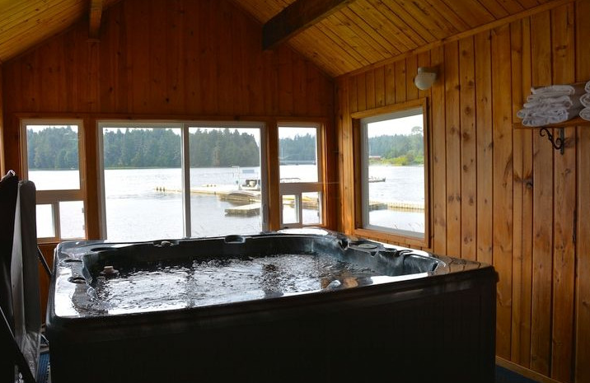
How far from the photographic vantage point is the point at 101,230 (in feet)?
13.6

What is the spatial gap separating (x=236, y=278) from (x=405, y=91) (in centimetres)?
201

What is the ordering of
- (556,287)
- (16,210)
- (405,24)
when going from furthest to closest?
(405,24) → (556,287) → (16,210)

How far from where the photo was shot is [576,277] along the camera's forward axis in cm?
258

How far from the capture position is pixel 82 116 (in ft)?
13.2

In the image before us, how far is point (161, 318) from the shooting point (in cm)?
149

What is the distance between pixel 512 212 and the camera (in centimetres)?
293

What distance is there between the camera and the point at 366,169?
4.51m

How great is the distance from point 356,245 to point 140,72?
2.47 m

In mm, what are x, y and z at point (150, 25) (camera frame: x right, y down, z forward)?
(-1242, -1422, 4223)

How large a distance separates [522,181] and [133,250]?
235 cm

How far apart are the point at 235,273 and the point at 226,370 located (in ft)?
4.30

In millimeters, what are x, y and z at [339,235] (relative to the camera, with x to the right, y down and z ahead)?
(293, 291, 3237)

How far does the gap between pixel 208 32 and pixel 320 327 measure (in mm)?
3407

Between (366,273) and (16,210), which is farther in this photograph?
(366,273)

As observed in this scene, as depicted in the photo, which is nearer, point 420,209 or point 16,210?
point 16,210

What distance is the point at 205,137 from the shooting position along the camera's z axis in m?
4.45

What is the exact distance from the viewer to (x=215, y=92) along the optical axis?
4409 mm

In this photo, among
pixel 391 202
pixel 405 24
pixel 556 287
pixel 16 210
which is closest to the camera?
pixel 16 210

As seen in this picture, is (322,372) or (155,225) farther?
(155,225)

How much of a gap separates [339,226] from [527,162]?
223 centimetres

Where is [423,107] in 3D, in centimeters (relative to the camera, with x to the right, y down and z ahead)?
(93, -61, 361)

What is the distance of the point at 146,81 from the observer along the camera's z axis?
13.8 feet
